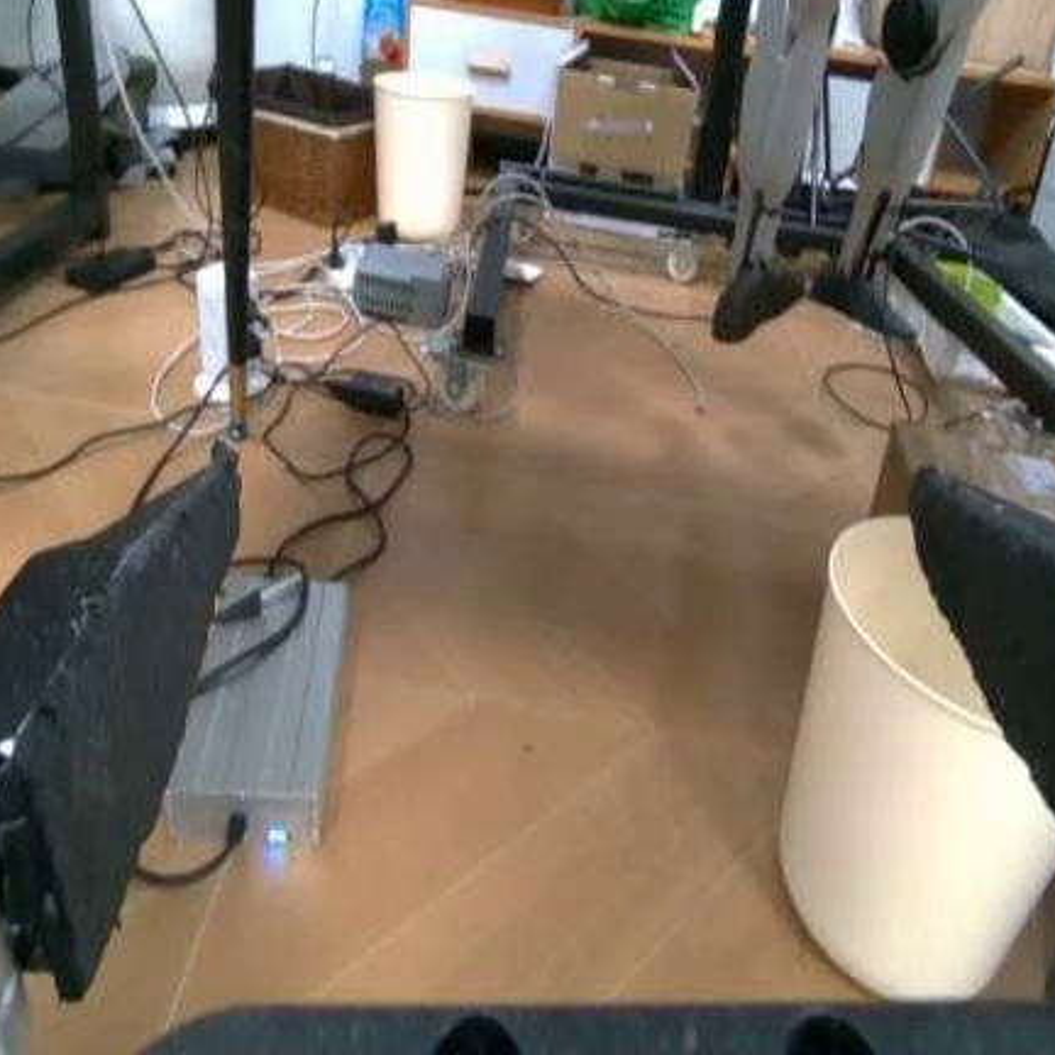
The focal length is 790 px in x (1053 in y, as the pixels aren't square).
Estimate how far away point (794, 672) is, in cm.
95.8
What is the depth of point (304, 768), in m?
0.73
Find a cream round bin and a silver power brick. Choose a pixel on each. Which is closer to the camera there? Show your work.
Cream round bin: pixel (914, 765), depth ≈ 56.3 cm
Silver power brick: pixel (267, 716), depth ≈ 76.8 cm
Compare the depths: 56.3 < 76.8
Answer: cream round bin
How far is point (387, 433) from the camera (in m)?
1.27
